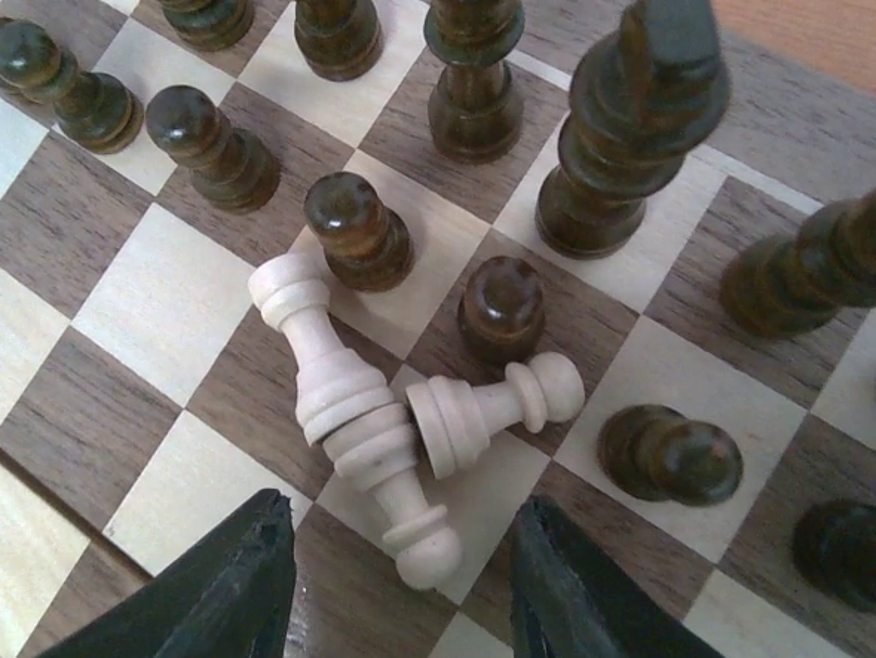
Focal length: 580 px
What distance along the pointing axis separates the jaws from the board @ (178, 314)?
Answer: Something like 30 millimetres.
